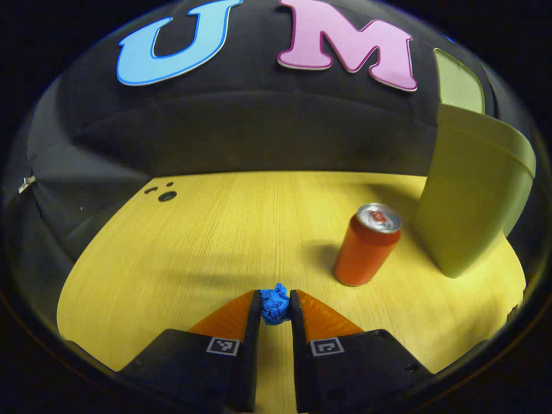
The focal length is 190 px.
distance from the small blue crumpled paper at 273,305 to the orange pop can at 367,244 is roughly 11.2 cm
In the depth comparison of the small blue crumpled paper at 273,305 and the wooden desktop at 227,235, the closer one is the small blue crumpled paper.
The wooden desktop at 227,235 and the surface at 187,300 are 14.5 cm apart.
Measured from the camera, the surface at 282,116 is 37.6 cm away.
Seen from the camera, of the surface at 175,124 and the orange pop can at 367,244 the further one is the surface at 175,124.
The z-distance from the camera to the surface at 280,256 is 26.7 cm.
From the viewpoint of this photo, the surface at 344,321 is 8.5 cm away.
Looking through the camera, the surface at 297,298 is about 12.7 cm away.
